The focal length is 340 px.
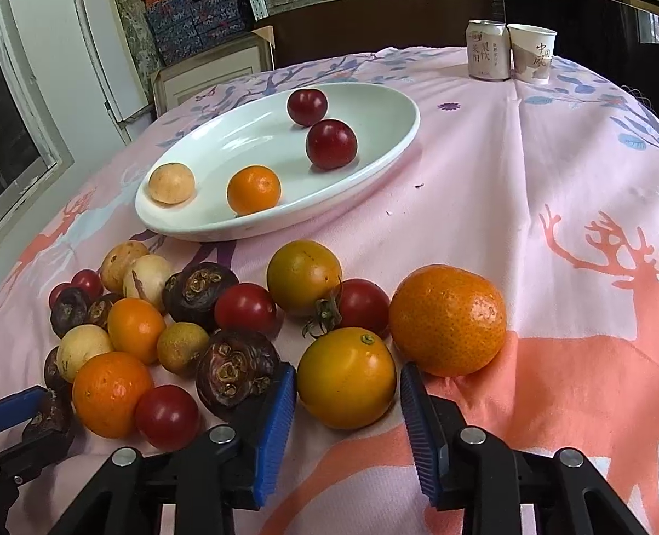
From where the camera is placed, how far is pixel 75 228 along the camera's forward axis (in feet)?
1.116

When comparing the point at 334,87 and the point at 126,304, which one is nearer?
the point at 126,304

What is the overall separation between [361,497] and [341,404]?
35 millimetres

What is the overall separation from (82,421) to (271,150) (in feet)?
0.903

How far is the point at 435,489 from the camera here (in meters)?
0.062

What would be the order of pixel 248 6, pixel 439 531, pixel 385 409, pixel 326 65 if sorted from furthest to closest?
1. pixel 248 6
2. pixel 326 65
3. pixel 385 409
4. pixel 439 531

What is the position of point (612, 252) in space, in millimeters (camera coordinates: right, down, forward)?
(163, -12, 145)

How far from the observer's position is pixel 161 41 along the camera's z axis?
1.248m

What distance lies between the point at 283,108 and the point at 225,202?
0.166m

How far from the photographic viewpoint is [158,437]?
0.384 feet

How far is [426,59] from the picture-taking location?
495 mm

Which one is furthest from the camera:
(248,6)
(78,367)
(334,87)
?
(248,6)

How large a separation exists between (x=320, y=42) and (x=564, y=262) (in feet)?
4.157

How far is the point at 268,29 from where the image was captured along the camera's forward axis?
105.7 centimetres

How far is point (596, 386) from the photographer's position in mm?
99

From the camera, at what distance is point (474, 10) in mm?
830

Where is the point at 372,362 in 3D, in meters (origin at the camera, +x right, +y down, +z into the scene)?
(0.014, 0.032, 0.110)

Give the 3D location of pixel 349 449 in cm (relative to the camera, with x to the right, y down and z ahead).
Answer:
(0.6, 6.6, 10.9)

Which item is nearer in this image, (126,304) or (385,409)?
(385,409)

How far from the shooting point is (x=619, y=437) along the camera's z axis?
0.082 m

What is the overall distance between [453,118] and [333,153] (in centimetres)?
15.4

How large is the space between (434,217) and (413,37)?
44.49 inches

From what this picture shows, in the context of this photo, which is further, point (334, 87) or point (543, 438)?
point (334, 87)
